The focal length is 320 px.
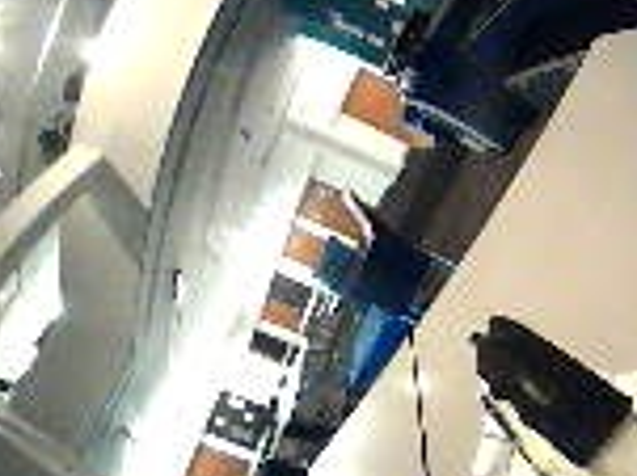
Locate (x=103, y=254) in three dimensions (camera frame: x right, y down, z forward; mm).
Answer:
(-2779, 118, 3766)

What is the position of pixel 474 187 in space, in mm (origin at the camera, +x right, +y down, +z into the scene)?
(1538, -553, 2982)

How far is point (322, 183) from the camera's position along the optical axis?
18.631ft

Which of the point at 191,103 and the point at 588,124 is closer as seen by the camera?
the point at 588,124

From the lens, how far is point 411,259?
187.7cm

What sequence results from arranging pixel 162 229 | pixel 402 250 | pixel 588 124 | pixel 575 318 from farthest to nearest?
pixel 162 229 → pixel 402 250 → pixel 588 124 → pixel 575 318

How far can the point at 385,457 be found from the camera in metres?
0.593

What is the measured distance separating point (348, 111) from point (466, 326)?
5.266m

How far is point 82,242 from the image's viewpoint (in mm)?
3739

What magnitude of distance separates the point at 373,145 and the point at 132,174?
3.660 metres

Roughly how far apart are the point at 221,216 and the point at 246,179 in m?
0.778

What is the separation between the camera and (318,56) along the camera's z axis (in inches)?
204.39

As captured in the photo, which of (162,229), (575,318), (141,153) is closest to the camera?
(575,318)

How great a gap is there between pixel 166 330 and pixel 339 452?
4.896 meters

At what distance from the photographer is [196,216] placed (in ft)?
15.315

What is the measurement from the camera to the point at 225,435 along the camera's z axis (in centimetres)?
528.5

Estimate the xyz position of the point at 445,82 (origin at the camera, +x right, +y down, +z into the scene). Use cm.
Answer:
(92.6, -124.5, 226.3)

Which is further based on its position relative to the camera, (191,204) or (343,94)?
(343,94)

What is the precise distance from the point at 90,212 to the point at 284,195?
123.16 inches

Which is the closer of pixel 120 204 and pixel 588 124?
pixel 588 124

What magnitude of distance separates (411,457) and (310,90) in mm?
5677

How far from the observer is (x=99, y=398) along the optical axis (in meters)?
3.746

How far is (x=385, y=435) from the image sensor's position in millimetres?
647
